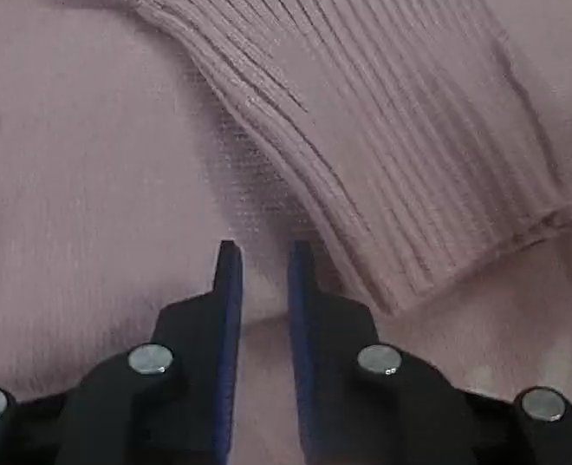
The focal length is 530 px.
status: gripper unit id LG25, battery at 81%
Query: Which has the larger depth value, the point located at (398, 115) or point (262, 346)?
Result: The point located at (398, 115).
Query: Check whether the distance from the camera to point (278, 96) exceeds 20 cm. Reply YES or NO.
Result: NO.
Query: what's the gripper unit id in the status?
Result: LG25
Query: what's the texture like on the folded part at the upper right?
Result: it's a ribbed knit with raised lines running along it.
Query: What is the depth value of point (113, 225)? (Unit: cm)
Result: About 15.3 cm.
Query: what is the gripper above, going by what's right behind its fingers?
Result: the gripper is over a pinkish piece of knit fabric.
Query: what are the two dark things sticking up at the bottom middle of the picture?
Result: black gripper fingers
